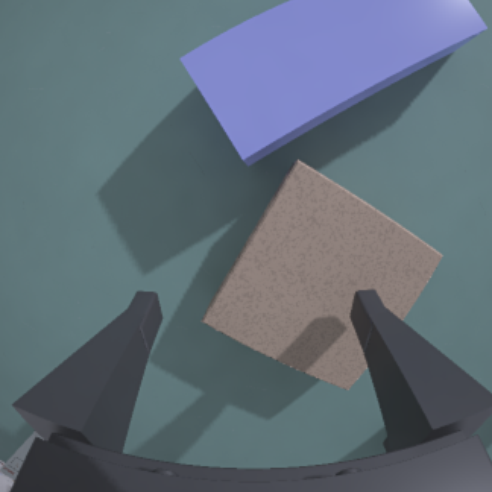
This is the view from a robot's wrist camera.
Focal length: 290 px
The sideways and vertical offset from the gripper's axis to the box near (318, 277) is 0.024m to the right and 0.008m up.
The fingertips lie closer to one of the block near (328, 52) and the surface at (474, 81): the block near (328, 52).
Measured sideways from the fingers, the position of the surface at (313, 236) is 0.021m to the right.
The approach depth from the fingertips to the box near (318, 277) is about 0.009m.
